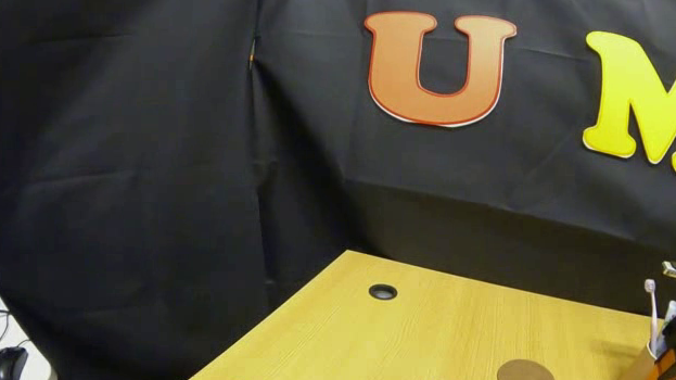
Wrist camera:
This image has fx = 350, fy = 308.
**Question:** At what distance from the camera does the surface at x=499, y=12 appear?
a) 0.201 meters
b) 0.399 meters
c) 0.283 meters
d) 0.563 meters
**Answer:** d

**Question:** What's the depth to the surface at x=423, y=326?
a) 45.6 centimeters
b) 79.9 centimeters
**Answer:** a

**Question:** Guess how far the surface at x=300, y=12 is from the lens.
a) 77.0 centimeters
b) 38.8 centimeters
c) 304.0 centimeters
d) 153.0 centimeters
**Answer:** a

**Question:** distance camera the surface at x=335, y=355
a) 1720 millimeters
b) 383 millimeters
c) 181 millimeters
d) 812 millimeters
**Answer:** b

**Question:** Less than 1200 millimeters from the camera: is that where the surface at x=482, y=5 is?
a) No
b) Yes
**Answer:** b

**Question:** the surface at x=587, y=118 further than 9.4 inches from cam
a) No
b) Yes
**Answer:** b

